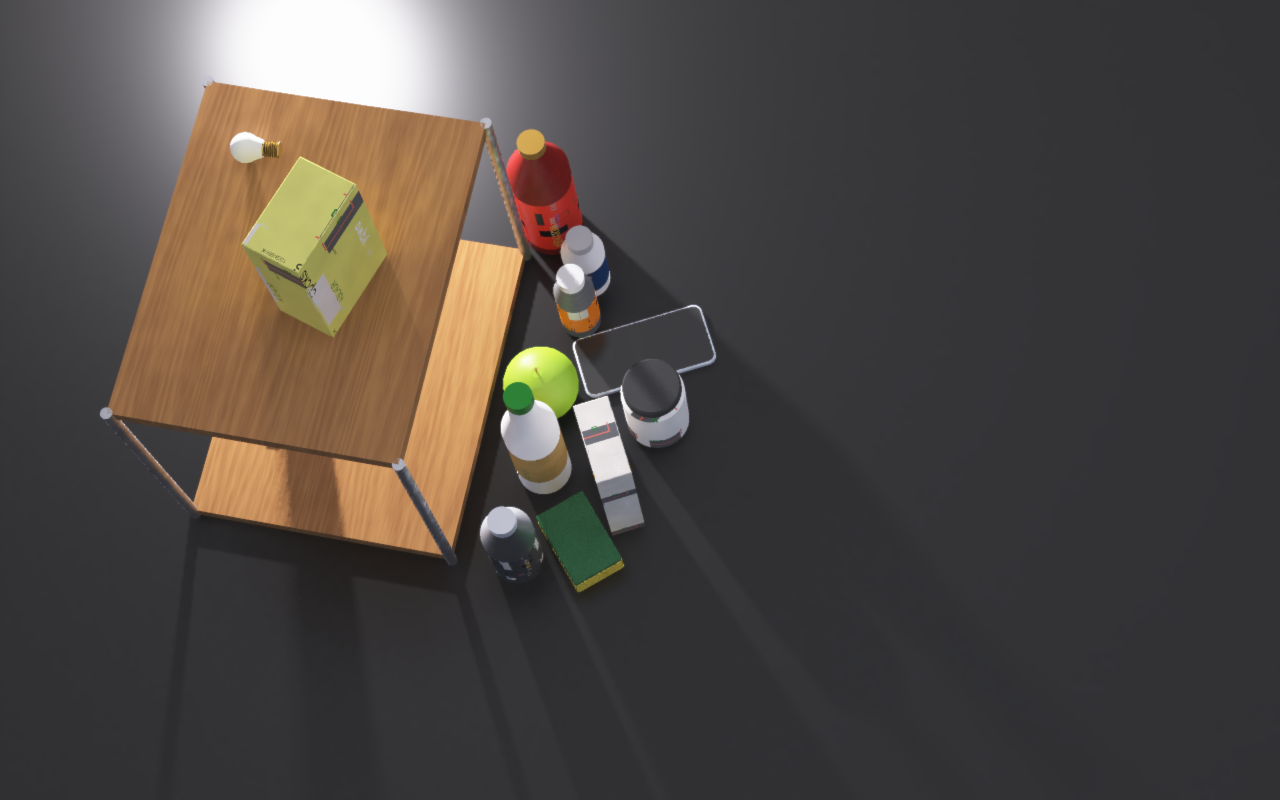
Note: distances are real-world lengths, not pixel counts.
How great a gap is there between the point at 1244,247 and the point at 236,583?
3.885 ft

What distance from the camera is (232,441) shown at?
2.47 metres

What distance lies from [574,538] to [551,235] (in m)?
0.35

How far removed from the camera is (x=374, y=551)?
242.7cm

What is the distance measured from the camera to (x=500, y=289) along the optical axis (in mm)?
2507

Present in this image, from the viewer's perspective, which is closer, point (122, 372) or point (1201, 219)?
point (122, 372)

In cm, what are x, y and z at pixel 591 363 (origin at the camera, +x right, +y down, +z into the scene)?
(-5.5, -4.1, 247.6)

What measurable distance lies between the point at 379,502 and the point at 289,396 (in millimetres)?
314

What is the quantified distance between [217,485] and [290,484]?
0.08 metres

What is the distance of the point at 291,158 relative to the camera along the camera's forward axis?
223.4 cm

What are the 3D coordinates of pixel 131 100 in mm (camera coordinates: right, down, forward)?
(-612, -360, 2650)

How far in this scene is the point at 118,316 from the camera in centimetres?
255.1

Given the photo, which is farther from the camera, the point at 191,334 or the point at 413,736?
the point at 413,736

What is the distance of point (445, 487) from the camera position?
242.9 centimetres

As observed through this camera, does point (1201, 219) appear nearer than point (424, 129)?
No

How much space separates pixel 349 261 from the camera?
2110 mm

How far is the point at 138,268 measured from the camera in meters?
2.57
